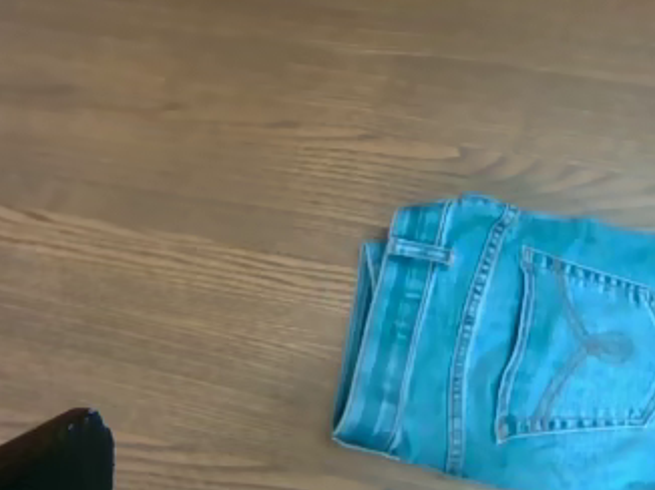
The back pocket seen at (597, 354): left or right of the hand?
right
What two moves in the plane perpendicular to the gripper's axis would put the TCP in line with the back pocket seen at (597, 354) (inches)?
right 5.3, then down 9.7
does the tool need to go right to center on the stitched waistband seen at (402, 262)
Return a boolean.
False
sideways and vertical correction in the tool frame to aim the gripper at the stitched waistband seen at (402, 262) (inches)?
left 0.7, then down 7.8
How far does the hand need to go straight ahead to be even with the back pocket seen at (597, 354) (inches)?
13.3
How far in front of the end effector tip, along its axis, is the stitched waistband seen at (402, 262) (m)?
0.393
